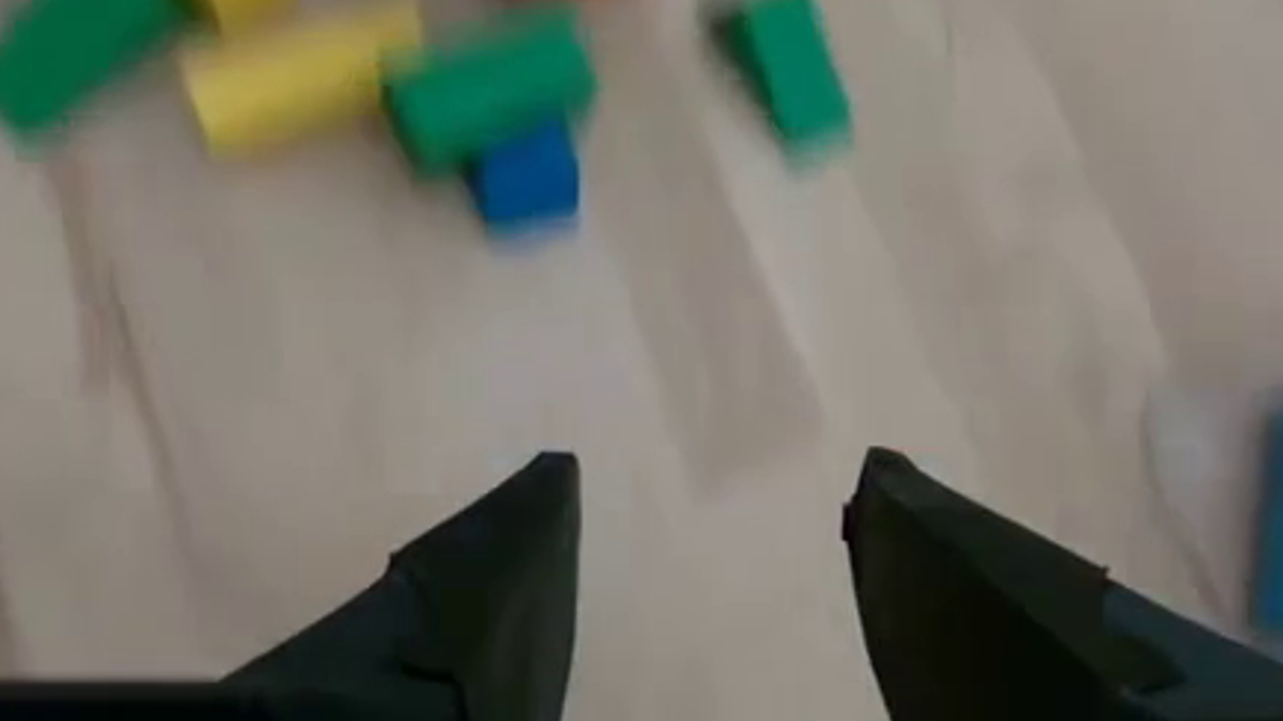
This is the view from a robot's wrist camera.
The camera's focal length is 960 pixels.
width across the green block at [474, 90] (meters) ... 0.031
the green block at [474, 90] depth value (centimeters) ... 28.0
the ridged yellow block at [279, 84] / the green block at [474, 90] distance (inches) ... 2.3
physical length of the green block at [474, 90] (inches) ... 2.4
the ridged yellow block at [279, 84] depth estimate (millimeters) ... 281
